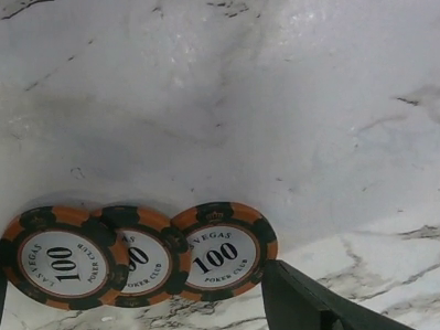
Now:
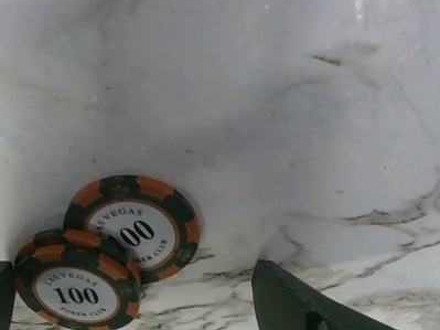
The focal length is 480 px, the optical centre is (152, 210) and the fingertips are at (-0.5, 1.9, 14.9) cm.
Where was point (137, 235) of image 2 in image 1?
[221, 256]
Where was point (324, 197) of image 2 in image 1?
[386, 215]
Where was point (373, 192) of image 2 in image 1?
[427, 210]
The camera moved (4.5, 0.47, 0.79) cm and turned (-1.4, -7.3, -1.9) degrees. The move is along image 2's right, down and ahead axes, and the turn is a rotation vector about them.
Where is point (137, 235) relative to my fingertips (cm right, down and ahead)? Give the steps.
Same point in image 1: (221, 256)
Lens distortion: small
Corrected for the turn = (221, 256) rotated by (1.4, 7.3, 1.9) degrees = (283, 249)
Parallax in x = 283 - 137 = 146 px
Pixels from centre = 283 - 152 = 131 px
Depth = (focal length * move right - pixels from centre * move ahead) / parallax = (480 * 4.5 - 131 * 0.79) / 146 = (2160 - 103.49) / 146 = 2056.51 / 146 = 14.1 cm
Right of the camera = (x - centre x) * depth / focal length = (137 - 152) * 14.1 / 480 = -0.4 cm
Down from the camera = (y - centre y) * depth / focal length = (235 - 210) * 14.1 / 480 = 0.7 cm
Offset = (right, down, depth) - fingertips = (-0.4, 0.7, 14.1) - (-0.5, 1.9, 14.9) = (0.1, -1.2, -0.8) cm
Between the fingers? maybe
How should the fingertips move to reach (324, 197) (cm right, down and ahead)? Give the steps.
Same point in image 1: (386, 215)
Lens distortion: small
Corrected for the turn = (386, 215) rotated by (1.4, 7.3, 1.9) degrees = (467, 213)
Parallax in x = 467 - 324 = 143 px
Pixels from centre = 467 - 152 = 315 px
Depth = (focal length * move right - pixels from centre * move ahead) / parallax = (480 * 4.5 - 315 * 0.79) / 143 = (2160 - 248.85) / 143 = 1911.15 / 143 = 13.4 cm
Right of the camera = (x - centre x) * depth / focal length = (324 - 152) * 13.4 / 480 = 4.8 cm
Down from the camera = (y - centre y) * depth / focal length = (197 - 210) * 13.4 / 480 = -0.4 cm
Offset = (right, down, depth) - fingertips = (4.8, -0.4, 13.4) - (-0.5, 1.9, 14.9) = (5.3, -2.3, -1.5) cm
Between the fingers? no
